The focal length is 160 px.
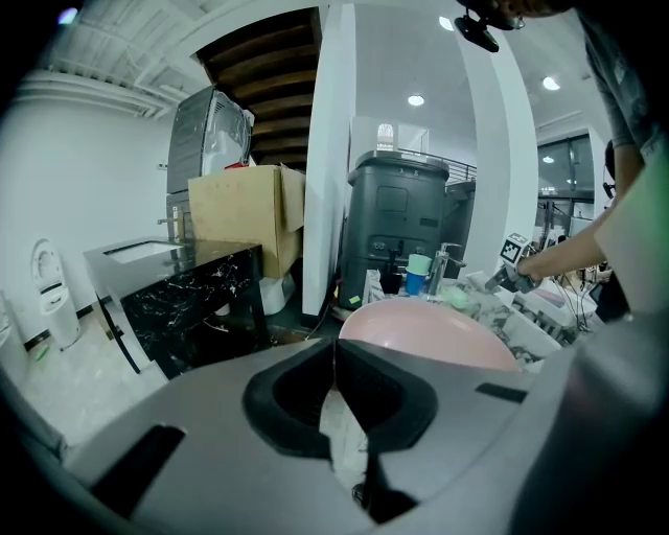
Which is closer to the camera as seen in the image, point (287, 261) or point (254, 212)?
point (254, 212)

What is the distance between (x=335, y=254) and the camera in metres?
1.330

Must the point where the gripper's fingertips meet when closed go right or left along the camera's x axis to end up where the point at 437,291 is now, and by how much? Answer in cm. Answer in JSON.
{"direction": "right", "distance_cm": 34.1}

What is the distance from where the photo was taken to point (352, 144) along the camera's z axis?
1576 millimetres

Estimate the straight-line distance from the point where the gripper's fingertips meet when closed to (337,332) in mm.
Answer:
894

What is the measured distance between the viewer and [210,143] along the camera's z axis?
2.597 ft

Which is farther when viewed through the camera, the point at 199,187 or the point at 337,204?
the point at 337,204

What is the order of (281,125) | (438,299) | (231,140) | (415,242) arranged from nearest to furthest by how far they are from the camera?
1. (438,299)
2. (415,242)
3. (231,140)
4. (281,125)

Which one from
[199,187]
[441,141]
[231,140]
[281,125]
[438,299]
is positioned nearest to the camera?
[438,299]

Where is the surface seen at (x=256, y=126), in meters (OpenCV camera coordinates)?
(-1.013, -1.816, 1.562)

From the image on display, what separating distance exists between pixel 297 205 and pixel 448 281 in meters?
0.699

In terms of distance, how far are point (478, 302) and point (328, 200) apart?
2.750 ft

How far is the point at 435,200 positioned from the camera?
28.70 inches

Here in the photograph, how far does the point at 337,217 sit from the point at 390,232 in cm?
54.2

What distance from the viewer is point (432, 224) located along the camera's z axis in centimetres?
76.6

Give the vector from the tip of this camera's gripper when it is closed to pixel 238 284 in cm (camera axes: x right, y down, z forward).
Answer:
(-33.4, 1.7, 38.4)

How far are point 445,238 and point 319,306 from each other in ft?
3.419

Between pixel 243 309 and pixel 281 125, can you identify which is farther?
pixel 281 125

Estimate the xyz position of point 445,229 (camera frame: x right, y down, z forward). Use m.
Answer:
(0.847, -0.265, 1.030)

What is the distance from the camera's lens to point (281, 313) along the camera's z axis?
107.6 centimetres

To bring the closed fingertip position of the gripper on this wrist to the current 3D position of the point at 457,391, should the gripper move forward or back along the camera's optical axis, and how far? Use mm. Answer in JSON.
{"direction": "back", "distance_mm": 71}

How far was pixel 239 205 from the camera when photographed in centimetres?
56.8

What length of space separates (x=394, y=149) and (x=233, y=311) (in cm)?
227.6

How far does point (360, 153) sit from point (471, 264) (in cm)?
165.8

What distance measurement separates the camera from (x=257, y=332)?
712 mm

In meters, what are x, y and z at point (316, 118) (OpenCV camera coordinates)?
(-0.085, -0.714, 0.606)

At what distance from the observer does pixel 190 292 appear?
0.300 meters
